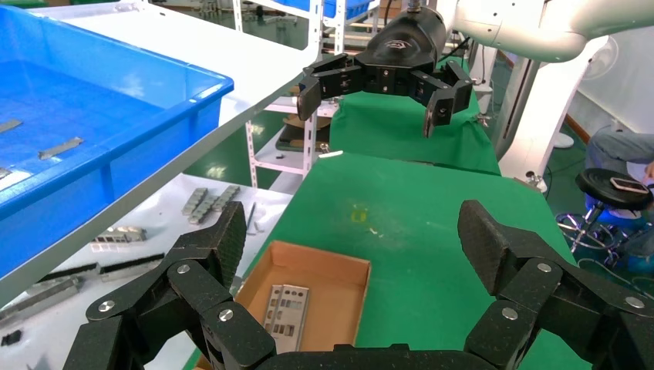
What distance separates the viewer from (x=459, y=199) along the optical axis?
0.813 meters

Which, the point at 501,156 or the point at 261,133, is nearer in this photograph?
the point at 501,156

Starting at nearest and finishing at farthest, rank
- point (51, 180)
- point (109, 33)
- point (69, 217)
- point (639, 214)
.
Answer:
point (51, 180), point (69, 217), point (109, 33), point (639, 214)

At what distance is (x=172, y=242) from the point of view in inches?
31.79

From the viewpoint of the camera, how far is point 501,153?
187.4 centimetres

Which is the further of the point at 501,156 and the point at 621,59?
the point at 621,59

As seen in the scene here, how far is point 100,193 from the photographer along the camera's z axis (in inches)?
10.86

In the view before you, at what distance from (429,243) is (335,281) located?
0.221 metres

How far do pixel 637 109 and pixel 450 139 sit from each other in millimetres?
2083

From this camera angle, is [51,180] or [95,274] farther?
[95,274]

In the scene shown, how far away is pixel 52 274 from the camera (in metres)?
0.690

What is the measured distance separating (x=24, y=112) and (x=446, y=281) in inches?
25.67

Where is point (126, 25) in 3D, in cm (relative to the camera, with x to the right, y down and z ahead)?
(-42.8, -34.8, 70.7)

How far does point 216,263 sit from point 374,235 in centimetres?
59.1

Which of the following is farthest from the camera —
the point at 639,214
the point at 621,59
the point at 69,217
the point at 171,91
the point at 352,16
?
the point at 621,59

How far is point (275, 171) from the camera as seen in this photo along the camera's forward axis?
2.290 metres

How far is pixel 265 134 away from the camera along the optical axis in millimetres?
2647

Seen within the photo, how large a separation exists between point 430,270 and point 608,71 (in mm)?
3256

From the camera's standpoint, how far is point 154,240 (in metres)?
0.808

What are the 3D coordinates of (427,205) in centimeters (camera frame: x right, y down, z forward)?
(23.4, 3.8, 78.8)

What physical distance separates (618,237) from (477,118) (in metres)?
1.303

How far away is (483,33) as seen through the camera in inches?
20.39

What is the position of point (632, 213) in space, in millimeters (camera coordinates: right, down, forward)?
(1657, 135, 1812)
